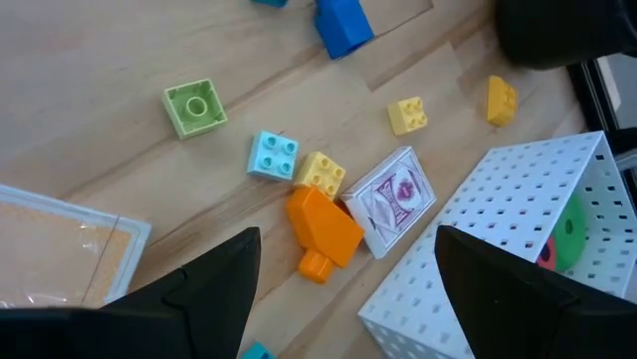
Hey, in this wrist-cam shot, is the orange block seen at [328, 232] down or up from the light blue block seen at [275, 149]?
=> down
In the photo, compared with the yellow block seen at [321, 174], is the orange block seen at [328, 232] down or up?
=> down
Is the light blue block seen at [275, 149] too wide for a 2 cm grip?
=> yes
